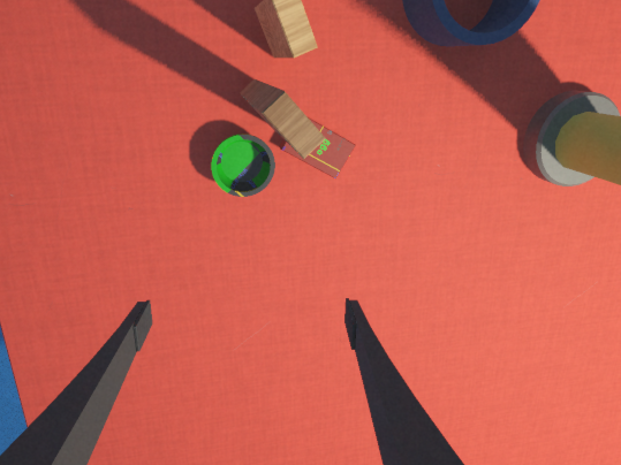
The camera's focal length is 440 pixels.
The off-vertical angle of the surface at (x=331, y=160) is 90 deg.
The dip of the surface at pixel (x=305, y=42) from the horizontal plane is 0 deg.
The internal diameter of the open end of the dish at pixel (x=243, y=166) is 4.4 cm.
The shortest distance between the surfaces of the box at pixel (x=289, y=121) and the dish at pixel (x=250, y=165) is 1.3 cm.
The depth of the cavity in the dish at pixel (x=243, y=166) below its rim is 1.6 cm.
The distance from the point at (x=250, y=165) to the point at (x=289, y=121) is 14.4 cm.
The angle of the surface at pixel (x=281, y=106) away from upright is 89 deg.
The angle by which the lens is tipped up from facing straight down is 26 deg.
